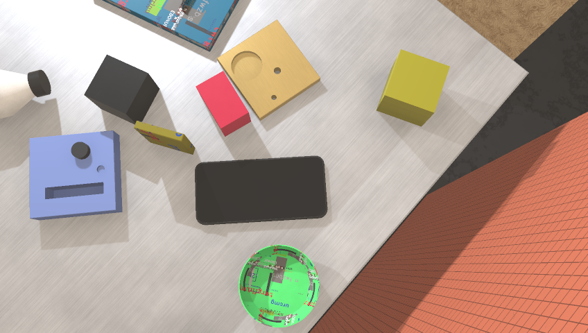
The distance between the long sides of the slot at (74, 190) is 1.3 cm.
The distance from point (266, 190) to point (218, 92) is 12.7 cm.
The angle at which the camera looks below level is 79 degrees.
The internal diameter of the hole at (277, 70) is 0.9 cm.
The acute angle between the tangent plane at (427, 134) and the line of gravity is 90 degrees.
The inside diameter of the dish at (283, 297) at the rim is 8.7 cm.
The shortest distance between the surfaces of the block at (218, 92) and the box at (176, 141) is 3.7 cm.
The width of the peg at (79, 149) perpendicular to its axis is 1.9 cm.
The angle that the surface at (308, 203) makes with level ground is 0 degrees.
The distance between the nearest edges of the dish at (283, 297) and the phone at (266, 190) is 3.2 cm.
